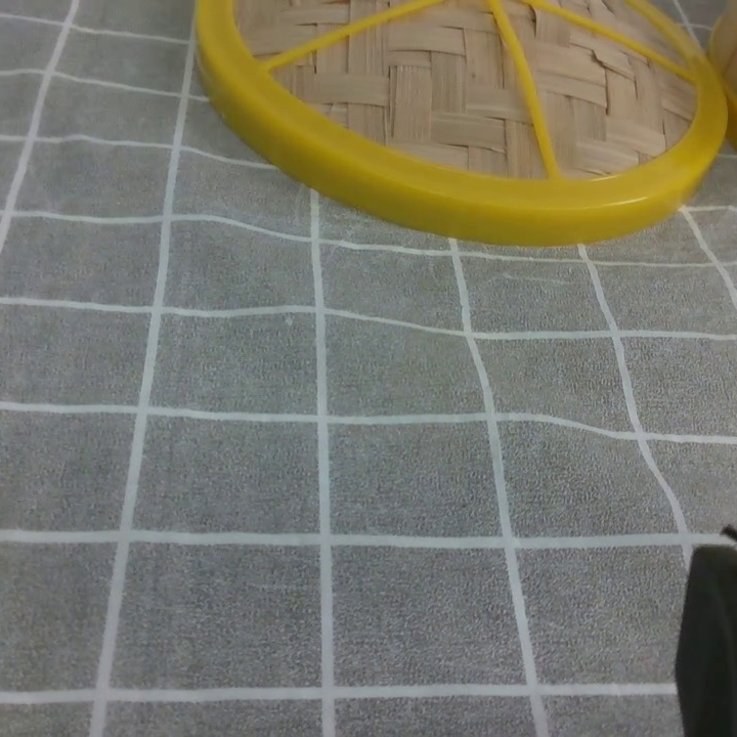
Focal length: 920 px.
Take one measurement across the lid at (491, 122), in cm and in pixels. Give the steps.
Real span ≈ 20.7 cm
Endpoints: (226, 122), (726, 122)
Span in pixels = 726 - 226 = 500 px
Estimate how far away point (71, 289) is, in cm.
27.6
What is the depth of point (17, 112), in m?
0.33
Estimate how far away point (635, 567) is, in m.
0.25
